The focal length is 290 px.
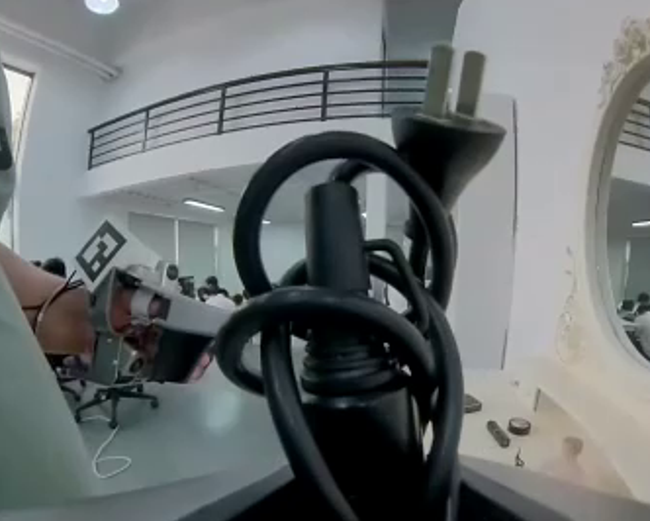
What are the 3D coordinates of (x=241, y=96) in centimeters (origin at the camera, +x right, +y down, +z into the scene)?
(-121.6, -234.5, 408.6)

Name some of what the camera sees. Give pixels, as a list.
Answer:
- hair dryer (355, 388)
- plug (449, 132)
- cord (437, 410)

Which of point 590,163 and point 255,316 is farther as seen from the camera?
point 590,163

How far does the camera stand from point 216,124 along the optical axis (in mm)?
4175

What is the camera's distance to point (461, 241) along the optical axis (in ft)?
3.987

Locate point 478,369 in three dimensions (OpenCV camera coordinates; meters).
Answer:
(0.713, 0.495, 1.191)

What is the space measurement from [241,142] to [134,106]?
8.237 feet

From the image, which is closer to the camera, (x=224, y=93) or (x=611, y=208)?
(x=611, y=208)

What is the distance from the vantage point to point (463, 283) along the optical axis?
1211 mm

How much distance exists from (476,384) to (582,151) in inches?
27.74

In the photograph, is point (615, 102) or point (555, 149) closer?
point (615, 102)

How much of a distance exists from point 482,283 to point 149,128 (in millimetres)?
5376

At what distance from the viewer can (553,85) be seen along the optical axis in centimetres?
73.2

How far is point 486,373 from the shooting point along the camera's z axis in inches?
31.82

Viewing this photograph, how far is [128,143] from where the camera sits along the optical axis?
15.180 feet

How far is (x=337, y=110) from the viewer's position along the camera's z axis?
12.300 feet

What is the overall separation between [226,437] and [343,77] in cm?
421.6

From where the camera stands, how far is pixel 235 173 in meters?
4.312
